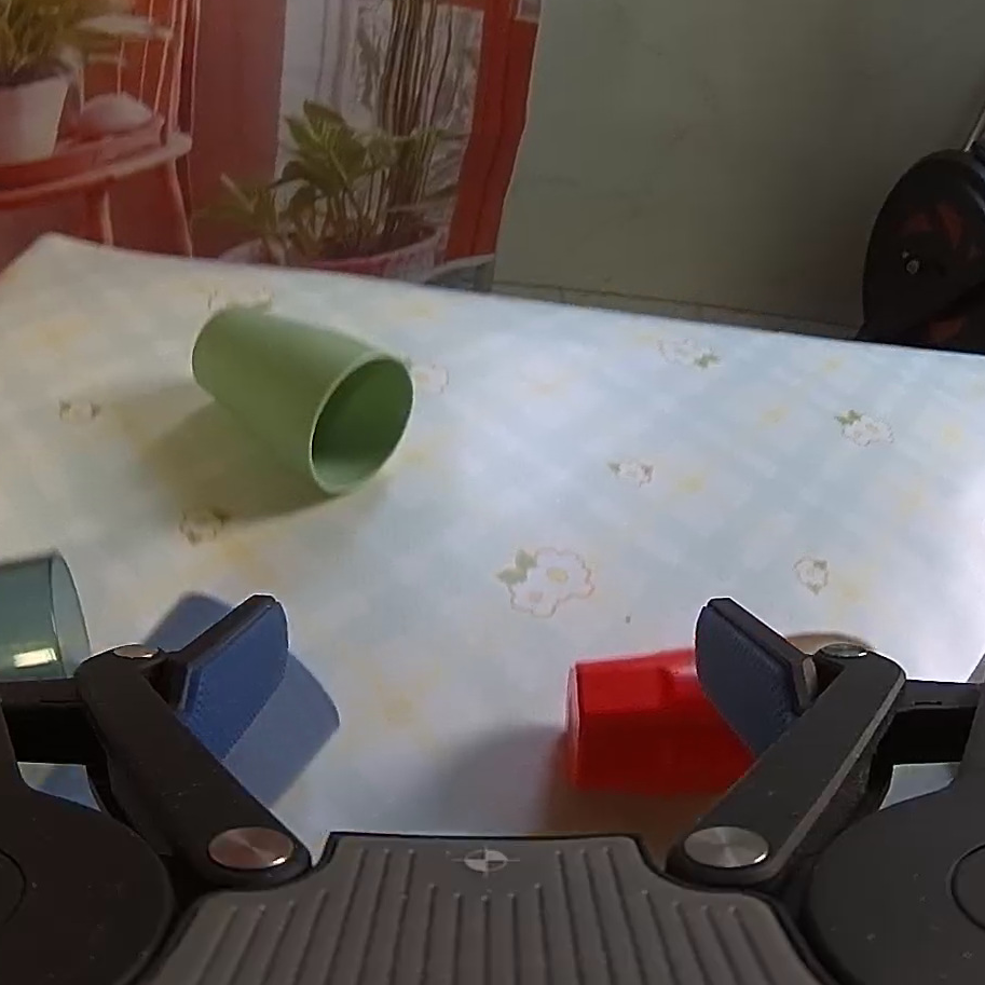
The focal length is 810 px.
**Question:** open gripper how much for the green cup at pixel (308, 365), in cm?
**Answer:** Approximately 6.2cm

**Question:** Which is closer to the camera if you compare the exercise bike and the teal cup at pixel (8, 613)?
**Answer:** The teal cup

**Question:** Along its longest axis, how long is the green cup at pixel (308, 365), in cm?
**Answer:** Approximately 11.3cm

